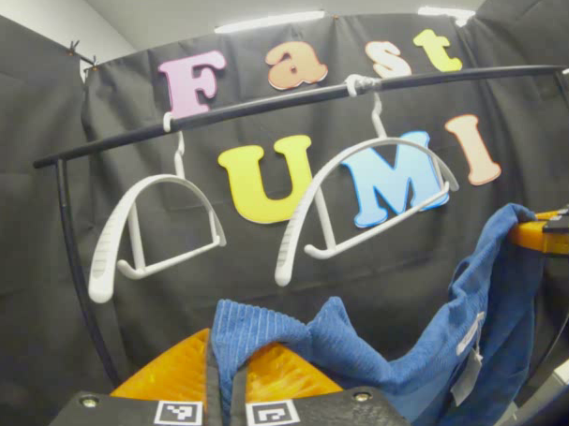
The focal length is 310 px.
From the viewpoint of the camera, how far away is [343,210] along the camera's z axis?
0.982 meters

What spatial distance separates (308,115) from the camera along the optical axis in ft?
3.279

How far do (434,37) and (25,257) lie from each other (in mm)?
1768

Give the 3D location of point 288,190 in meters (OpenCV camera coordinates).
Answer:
(0.013, -0.085, 1.011)

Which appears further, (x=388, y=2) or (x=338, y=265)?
(x=388, y=2)

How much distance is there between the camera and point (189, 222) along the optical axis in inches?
37.73

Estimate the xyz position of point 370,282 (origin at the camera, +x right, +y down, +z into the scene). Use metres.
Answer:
(0.281, 0.255, 0.916)

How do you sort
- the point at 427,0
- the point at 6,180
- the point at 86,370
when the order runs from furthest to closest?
the point at 427,0 > the point at 86,370 > the point at 6,180

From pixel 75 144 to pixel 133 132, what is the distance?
2.806 feet

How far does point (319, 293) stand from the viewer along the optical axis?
916mm

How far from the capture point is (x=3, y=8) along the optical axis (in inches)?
23.57

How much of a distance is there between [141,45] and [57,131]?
2.215 meters

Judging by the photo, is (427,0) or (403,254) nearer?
(403,254)

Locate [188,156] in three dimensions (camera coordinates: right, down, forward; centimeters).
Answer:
(-34.0, -22.6, 101.4)

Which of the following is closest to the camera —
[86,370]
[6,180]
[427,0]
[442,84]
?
[6,180]

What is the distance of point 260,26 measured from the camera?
3.334 feet

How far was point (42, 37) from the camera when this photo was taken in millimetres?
728

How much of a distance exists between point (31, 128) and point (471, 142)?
1.570 metres

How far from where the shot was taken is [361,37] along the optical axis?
986 millimetres

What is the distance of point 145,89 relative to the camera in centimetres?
101.9

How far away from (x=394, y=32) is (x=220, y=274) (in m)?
1.253

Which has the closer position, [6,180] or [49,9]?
[6,180]

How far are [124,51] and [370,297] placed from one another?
2.690m
